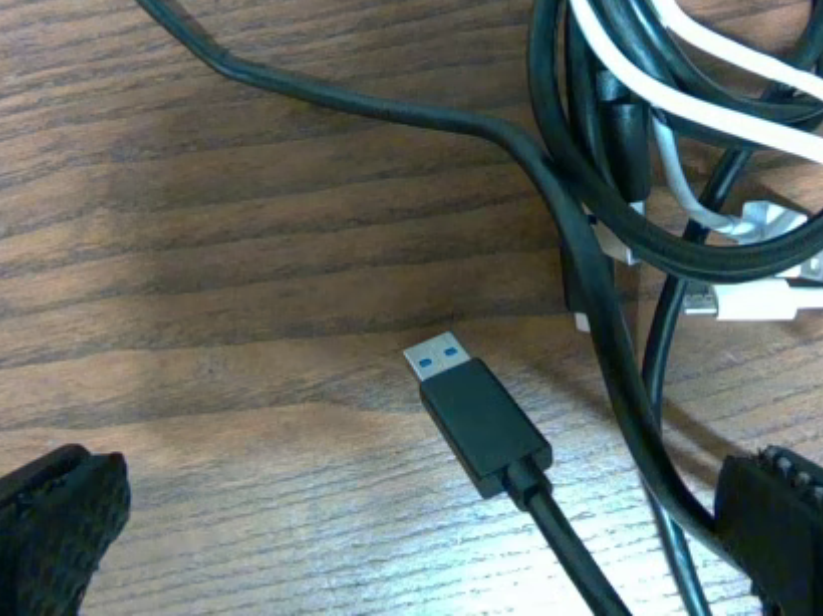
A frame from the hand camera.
[request] Tell me how far the end effector's fingertips are from the blue tongue at (426, 362). Reply in plain English.
[reply] The blue tongue at (426, 362) lies roughly 1.8 inches from the fingertips.
